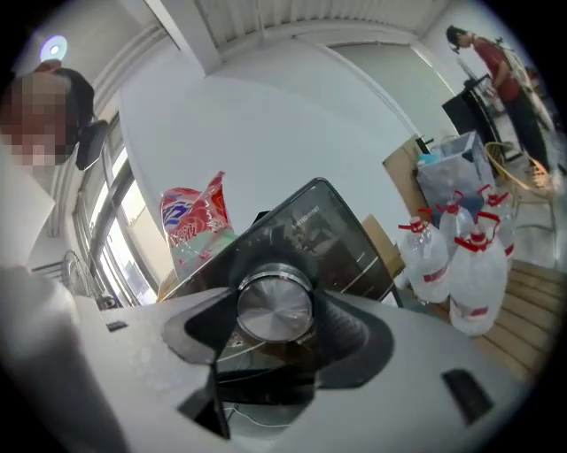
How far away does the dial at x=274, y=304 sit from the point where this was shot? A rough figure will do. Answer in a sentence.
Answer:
The depth of the dial at x=274, y=304 is 10 centimetres.
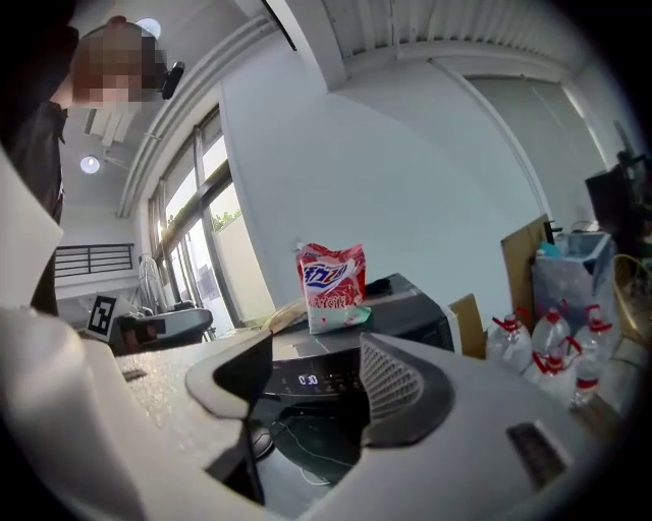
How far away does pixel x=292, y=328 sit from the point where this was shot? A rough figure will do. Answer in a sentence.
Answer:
The depth of pixel x=292, y=328 is 50 centimetres.
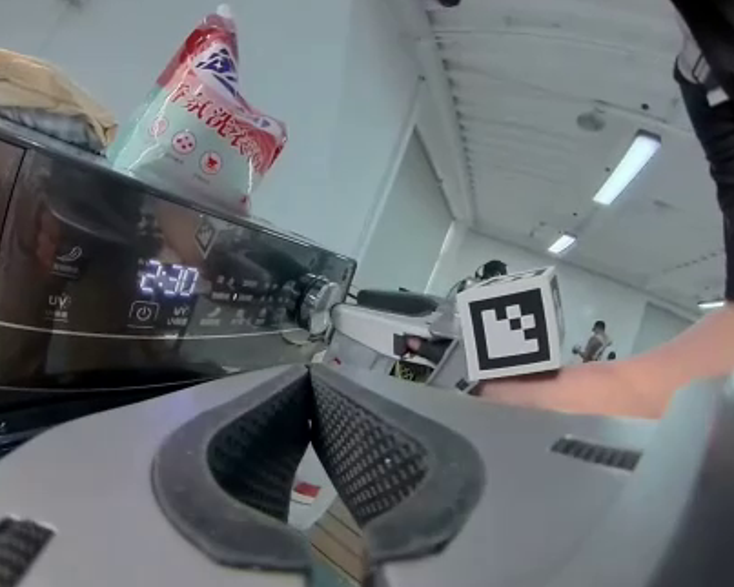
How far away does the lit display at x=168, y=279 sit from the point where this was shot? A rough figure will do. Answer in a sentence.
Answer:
The depth of the lit display at x=168, y=279 is 14 centimetres.
